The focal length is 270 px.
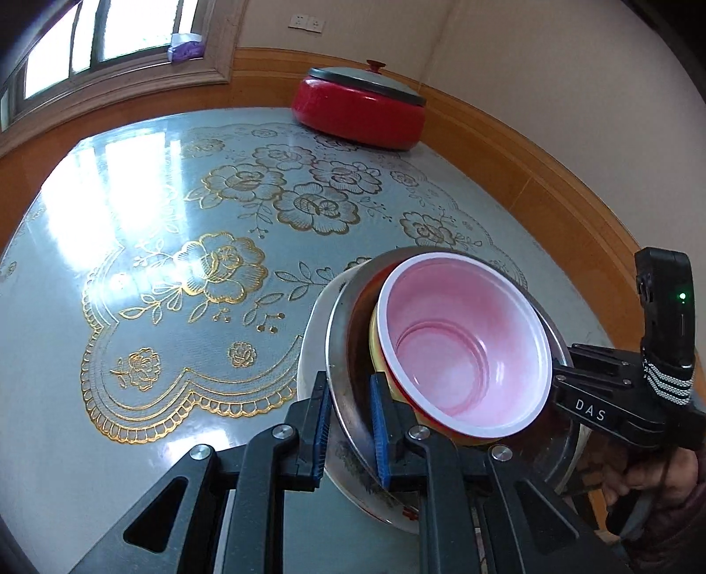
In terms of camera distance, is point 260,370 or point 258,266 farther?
point 258,266

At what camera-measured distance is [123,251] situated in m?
0.202

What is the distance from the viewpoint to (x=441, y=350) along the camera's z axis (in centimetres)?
17.6

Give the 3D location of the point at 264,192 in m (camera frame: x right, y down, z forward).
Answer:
(-0.111, -0.148, 0.315)

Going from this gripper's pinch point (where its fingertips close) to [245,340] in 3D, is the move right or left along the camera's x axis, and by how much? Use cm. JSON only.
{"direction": "left", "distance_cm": 7.9}

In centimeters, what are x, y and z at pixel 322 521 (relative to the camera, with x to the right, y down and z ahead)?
(-1.7, 13.5, 13.1)

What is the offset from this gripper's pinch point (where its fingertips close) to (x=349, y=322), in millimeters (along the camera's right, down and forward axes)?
(0, -27, 6)

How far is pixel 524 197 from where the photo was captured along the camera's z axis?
1.086 metres

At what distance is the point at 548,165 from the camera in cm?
90.2

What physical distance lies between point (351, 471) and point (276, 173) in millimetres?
381

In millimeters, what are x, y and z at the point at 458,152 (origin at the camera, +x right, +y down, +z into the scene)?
(638, -904, 1313)

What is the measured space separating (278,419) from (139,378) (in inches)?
4.30

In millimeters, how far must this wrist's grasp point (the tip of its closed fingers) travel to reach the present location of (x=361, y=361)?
10

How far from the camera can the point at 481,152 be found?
1.192 meters

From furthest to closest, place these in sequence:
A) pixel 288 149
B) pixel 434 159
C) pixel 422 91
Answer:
pixel 422 91, pixel 434 159, pixel 288 149

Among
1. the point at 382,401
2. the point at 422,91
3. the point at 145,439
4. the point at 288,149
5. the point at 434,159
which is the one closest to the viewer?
the point at 382,401

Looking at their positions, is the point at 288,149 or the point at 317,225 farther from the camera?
the point at 288,149

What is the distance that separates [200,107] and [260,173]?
106.1 centimetres

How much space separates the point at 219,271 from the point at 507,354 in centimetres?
24.3

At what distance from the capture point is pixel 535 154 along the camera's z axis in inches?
36.88

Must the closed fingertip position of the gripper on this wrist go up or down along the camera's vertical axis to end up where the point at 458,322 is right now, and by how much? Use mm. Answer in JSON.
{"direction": "up", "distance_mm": 24}

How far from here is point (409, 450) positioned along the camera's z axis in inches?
2.85

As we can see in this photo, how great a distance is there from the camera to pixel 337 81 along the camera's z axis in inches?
16.42

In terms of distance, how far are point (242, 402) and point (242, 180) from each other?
0.961ft

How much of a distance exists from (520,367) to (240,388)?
0.620ft

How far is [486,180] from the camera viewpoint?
1.240 metres

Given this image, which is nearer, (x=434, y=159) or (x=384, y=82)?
(x=384, y=82)
